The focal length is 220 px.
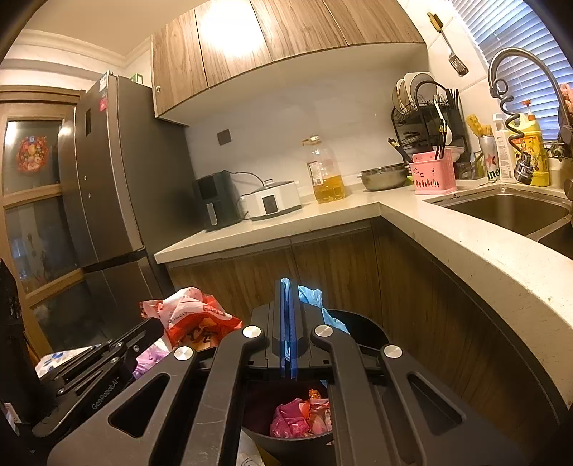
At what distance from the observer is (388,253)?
0.72 m

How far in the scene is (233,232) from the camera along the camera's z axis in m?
0.89

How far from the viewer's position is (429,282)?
0.41 meters

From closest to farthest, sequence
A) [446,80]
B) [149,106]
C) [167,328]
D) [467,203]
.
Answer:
[167,328] → [467,203] → [446,80] → [149,106]

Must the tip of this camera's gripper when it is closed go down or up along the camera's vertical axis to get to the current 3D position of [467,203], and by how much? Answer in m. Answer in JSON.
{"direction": "up", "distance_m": 0.128}

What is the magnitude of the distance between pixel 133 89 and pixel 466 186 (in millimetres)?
1611

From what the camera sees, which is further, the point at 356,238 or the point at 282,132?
the point at 282,132

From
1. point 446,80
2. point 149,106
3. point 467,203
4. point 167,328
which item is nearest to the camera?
point 167,328

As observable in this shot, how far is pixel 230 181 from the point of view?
4.026 ft

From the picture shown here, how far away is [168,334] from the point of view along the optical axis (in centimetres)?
15.3

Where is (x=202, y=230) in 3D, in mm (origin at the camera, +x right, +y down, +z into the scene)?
(-526, -26, 1339)

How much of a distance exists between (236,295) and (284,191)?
20.18 inches

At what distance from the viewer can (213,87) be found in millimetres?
902

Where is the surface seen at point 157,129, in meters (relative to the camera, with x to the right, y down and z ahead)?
(-0.733, -0.601, 1.018)

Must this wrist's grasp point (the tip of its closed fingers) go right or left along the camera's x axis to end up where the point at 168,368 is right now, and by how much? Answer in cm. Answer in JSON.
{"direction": "left", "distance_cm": 4.1}

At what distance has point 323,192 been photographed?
1060mm

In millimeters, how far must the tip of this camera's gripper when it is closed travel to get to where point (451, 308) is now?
354

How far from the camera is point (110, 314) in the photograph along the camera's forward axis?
967mm

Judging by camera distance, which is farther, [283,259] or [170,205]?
[170,205]

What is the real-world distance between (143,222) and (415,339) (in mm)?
1164

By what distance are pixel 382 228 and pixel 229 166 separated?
3.318ft

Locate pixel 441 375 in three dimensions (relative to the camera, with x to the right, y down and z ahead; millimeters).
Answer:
(338, 306, 316)

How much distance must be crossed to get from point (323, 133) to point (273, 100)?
378mm

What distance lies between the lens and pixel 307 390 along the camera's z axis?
371 mm

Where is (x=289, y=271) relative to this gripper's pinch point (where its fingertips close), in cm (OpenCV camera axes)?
(1.7, 10.1, 69.7)

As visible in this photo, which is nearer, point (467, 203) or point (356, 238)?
point (467, 203)

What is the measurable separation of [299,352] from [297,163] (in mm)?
1272
